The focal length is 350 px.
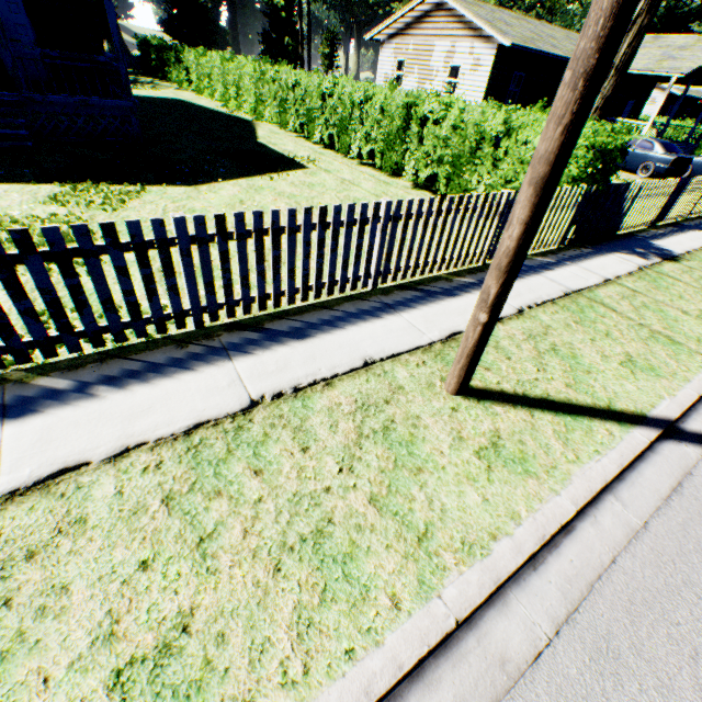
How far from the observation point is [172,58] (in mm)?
27969

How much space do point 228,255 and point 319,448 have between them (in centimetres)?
226

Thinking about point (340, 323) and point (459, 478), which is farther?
point (340, 323)

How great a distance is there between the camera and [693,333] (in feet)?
16.9

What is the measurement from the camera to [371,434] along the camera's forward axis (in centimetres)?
304

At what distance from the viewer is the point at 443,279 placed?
563cm

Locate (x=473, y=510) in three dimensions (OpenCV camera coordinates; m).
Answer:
(0.91, 1.18, 2.60)

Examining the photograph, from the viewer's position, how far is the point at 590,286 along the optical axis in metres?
6.07

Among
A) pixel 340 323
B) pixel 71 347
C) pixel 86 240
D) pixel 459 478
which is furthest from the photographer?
pixel 340 323

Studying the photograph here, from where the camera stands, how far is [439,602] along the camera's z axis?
211 centimetres

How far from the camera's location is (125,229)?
597 centimetres

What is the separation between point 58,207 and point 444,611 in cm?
837

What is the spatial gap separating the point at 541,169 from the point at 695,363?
13.6 ft

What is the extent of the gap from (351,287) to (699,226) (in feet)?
39.5

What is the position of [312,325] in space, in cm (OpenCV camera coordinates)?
(-47, -31, 423)

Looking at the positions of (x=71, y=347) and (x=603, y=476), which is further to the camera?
(x=71, y=347)

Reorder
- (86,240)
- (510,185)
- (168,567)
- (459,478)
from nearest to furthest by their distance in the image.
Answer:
(168,567) < (459,478) < (86,240) < (510,185)

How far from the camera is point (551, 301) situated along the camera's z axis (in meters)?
5.47

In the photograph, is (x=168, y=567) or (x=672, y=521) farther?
(x=672, y=521)

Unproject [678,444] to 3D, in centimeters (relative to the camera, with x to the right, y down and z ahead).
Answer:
(329, 94, 353)

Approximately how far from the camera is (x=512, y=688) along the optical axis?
1938 mm

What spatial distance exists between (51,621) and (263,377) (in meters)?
2.10

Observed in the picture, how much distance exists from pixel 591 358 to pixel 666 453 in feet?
4.28
